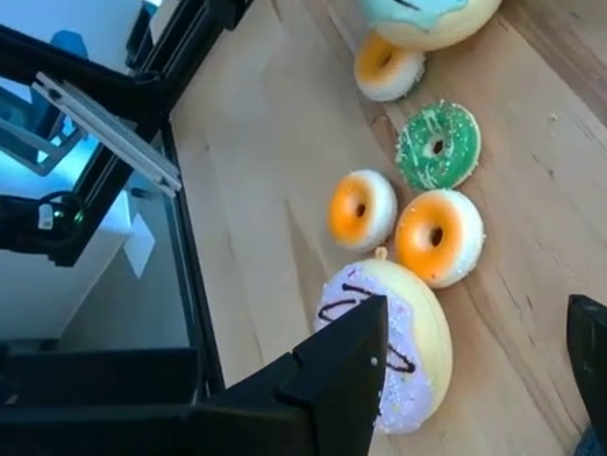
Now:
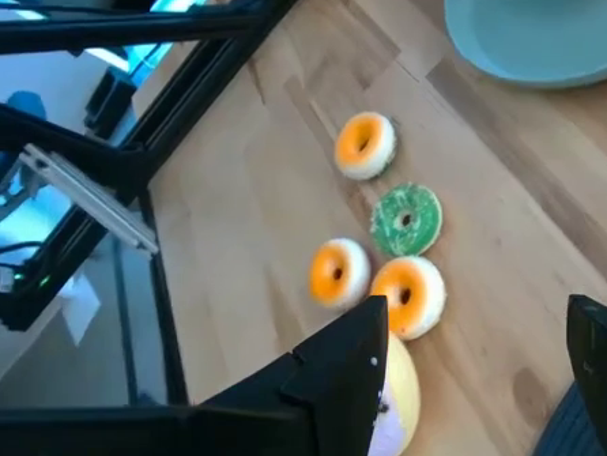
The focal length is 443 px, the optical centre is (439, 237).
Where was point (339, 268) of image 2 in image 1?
[362, 204]
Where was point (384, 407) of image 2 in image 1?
[409, 367]
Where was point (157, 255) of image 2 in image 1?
[180, 191]
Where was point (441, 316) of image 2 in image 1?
[478, 261]
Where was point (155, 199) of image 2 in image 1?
[176, 132]
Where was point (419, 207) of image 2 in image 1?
[453, 130]
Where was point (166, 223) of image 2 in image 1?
[188, 158]
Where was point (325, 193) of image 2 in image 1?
[347, 119]
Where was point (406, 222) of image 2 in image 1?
[437, 149]
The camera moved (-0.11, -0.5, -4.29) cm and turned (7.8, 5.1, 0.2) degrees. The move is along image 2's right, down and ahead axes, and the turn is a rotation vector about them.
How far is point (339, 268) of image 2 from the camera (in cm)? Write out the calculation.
Match in image 1: (362, 204)
Lens distortion: small
With the camera's turn undone = (362, 204) rotated by (-7.8, -5.1, -0.2) degrees = (321, 265)
Disparity in x = 321 - 339 = -18 px
Pixels from centre = 321 - 439 = -118 px
Depth = (focal length * move right - pixels from centre * move ahead) / disparity = (443 * (-0.11) - (-118) * (-4.29)) / (-18) = (-48.73 - 506.22) / (-18) = -554.95 / (-18) = 30.8 cm
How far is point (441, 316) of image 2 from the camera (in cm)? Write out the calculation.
Match in image 1: (478, 261)
Lens distortion: small
With the camera's turn undone = (478, 261) rotated by (-7.8, -5.1, -0.2) degrees = (439, 322)
Disparity in y = 322 - 316 = 6 px, too small to triangulate
Depth: about 26.2 cm
